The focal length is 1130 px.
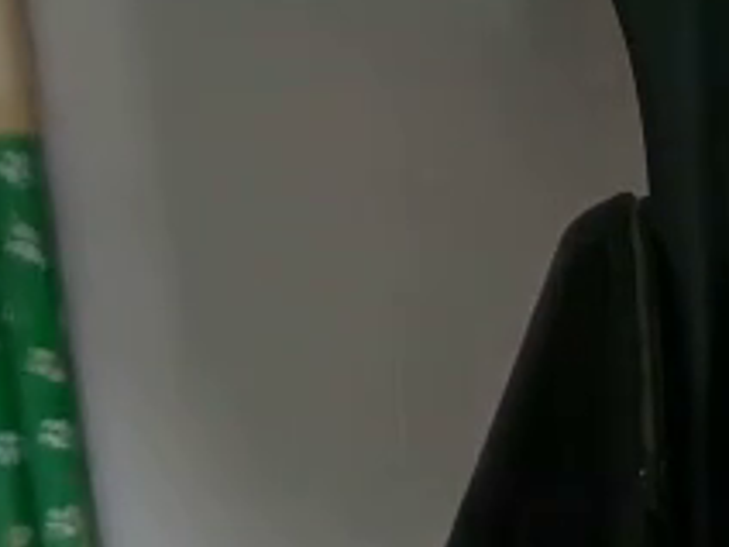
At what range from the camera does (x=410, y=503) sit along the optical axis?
0.588ft

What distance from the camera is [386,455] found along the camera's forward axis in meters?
0.180

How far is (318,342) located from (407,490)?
0.088 feet

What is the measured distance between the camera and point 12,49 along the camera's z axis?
0.596 ft

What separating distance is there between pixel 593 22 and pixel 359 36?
0.036 metres

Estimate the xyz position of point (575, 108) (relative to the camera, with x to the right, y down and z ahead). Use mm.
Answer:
(33, -26, 172)

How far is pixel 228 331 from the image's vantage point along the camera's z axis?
0.183 meters

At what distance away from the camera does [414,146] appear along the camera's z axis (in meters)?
0.178

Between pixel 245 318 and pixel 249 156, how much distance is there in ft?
0.082

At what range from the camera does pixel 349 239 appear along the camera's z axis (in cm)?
18.0

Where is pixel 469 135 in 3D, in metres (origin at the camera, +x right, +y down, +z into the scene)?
(0.016, -0.021, 0.176)

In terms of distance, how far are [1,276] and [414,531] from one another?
0.233ft

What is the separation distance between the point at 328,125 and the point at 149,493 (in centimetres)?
6.3

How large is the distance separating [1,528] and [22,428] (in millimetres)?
15

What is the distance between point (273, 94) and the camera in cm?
18.1

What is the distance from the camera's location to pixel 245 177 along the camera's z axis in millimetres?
182

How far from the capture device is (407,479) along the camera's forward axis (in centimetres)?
17.9

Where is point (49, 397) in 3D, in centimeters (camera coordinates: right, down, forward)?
(-4.4, 1.8, 17.8)
